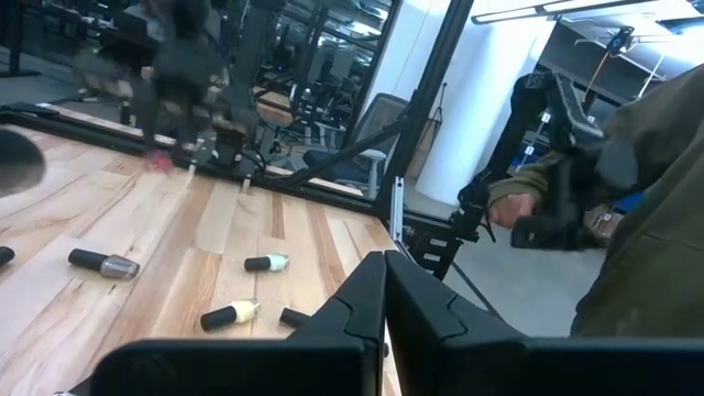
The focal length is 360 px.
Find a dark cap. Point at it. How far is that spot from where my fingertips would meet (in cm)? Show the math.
Where the fingertips would meet: pixel (387, 263), depth ≈ 11.0 cm
Dark cap: pixel (84, 259), depth ≈ 36.1 cm
Ahead = object depth − fingertip depth = 36.1 − 11.0 = 25.1 cm
Right of the fingertips ≈ -28.7 cm
Down from the fingertips ≈ 4.0 cm
Total distance = √(ahead² + right² + down²) = √(25.1² + (-28.7)² + 4.0²) = 38.3 cm
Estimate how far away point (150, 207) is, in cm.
52.2
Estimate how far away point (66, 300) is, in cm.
32.0
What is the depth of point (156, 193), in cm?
57.0
